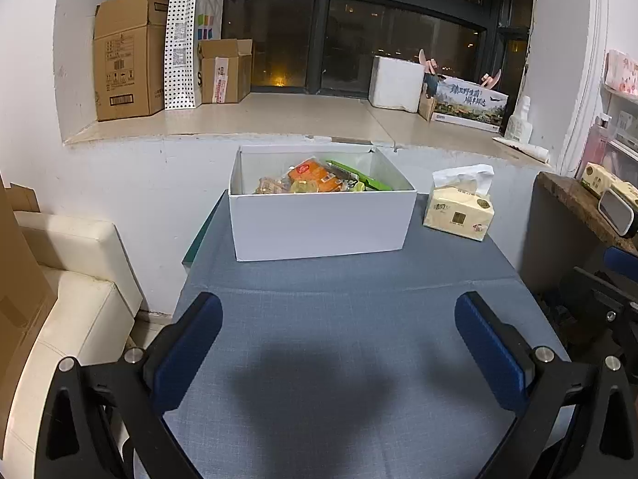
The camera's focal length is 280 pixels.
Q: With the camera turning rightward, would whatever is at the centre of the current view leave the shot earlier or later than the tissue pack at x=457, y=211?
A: earlier
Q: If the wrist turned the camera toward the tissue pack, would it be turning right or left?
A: right
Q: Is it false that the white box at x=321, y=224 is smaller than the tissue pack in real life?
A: yes
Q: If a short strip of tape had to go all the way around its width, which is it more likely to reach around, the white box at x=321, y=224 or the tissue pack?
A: the tissue pack
